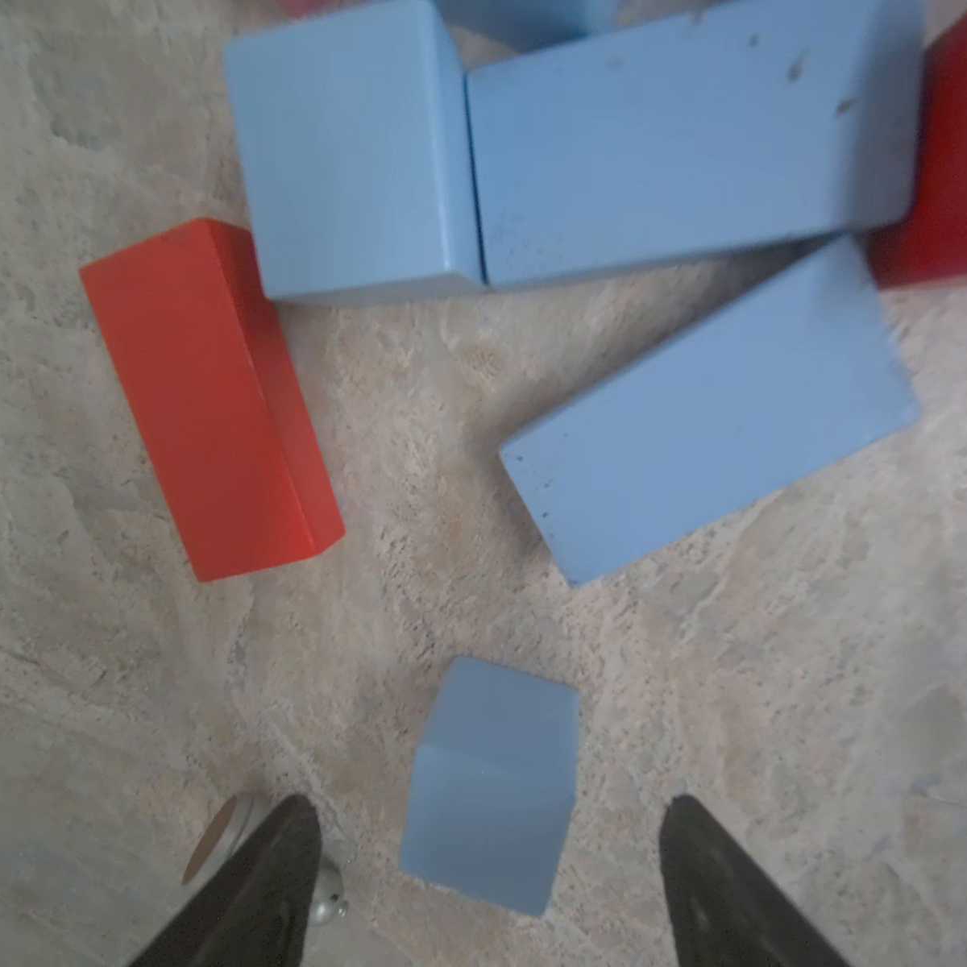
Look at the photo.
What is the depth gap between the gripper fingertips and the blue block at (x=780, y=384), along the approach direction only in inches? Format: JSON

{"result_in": 0.8}

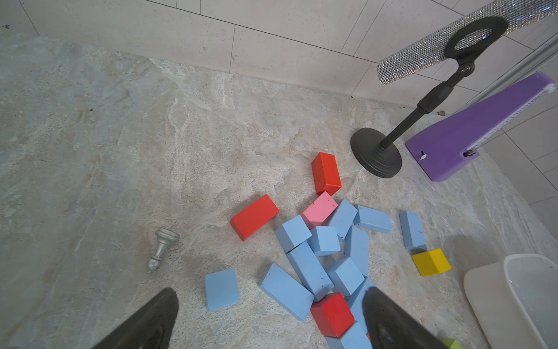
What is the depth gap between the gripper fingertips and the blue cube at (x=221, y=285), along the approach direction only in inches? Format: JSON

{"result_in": 2.4}

